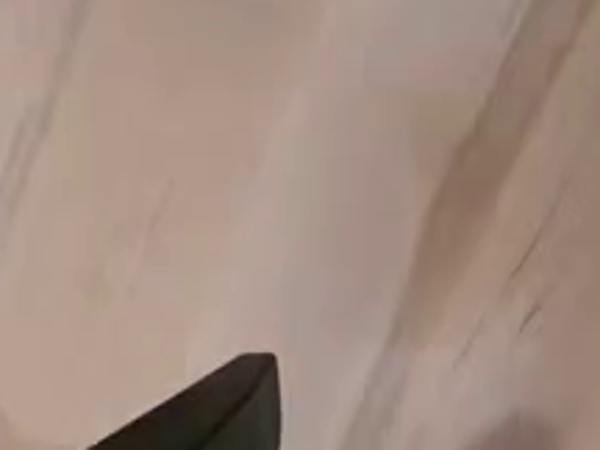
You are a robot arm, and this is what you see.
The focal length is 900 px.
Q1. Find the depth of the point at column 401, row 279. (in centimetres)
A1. 16.7 cm

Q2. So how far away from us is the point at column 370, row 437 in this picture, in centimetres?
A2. 17.3 cm

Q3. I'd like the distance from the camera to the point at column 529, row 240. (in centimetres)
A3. 15.9 cm

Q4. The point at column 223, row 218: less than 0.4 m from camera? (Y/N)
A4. Y

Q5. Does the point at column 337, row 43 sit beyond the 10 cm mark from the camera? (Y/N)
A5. Y

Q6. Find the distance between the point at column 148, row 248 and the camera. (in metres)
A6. 0.182 m

